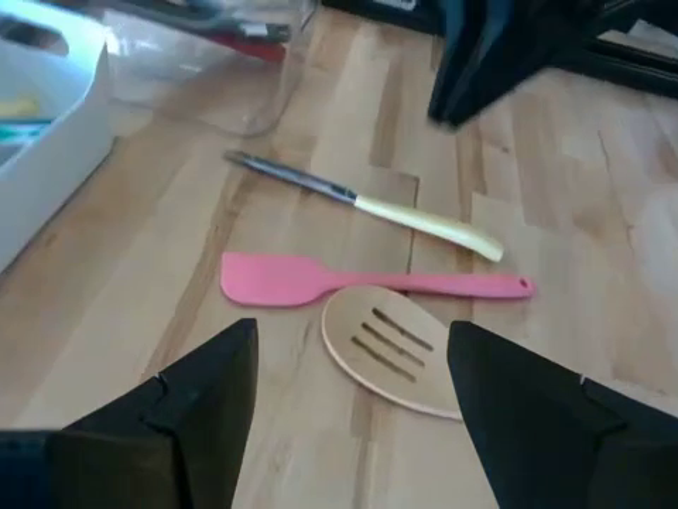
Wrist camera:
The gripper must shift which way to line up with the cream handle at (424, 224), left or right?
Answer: right
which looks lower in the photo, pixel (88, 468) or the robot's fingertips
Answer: pixel (88, 468)
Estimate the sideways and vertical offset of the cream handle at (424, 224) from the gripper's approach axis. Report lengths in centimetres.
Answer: 6.6 centimetres to the right, 3.2 centimetres down
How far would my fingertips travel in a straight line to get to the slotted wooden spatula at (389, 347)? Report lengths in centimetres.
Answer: about 16.0 centimetres
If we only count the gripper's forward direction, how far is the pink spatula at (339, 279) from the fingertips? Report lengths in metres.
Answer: about 0.170 metres
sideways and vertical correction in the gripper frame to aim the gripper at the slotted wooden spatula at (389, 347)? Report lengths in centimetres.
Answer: 3.2 centimetres to the right, 8.2 centimetres down
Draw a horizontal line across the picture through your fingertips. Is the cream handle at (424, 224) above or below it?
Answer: above
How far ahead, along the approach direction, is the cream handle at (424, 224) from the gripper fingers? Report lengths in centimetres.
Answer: about 21.6 centimetres
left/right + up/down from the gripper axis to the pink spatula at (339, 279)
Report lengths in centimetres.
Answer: 0.5 centimetres to the right, 5.5 centimetres down
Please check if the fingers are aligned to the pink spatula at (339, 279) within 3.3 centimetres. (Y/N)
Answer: N
